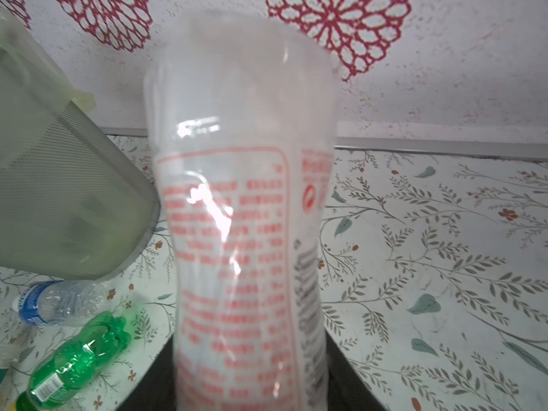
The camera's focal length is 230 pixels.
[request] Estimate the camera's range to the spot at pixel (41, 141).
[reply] 225 millimeters.
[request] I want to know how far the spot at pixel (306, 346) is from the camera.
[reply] 71 millimeters.
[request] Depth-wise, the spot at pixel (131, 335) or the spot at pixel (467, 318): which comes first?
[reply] The spot at pixel (467, 318).
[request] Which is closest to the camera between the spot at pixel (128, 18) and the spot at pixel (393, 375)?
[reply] The spot at pixel (393, 375).
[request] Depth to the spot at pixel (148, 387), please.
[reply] 58 millimeters.
